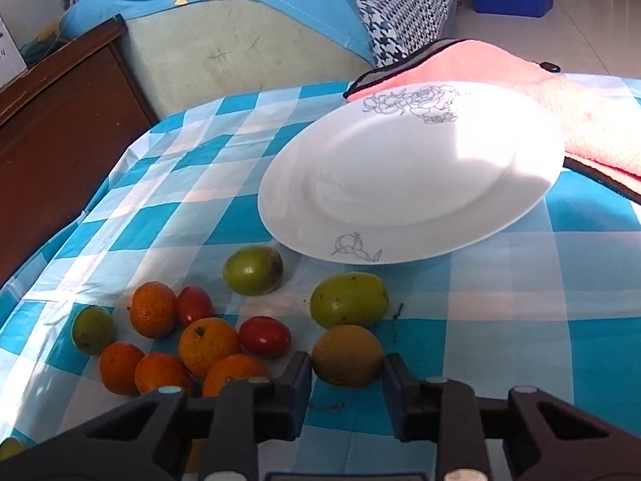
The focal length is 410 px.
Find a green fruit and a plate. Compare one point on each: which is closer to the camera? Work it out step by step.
Green fruit: pixel (348, 299), depth ≈ 17.9 cm
Plate: pixel (410, 177), depth ≈ 25.5 cm
Depths: 17.9 < 25.5
Answer: green fruit
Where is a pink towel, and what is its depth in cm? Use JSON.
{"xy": [625, 138], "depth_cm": 19.6}
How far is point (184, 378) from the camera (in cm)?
17.9
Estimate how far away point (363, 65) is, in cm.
42.9
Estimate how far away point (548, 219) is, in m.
0.21
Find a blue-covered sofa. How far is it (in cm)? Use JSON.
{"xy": [242, 7], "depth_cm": 38.1}
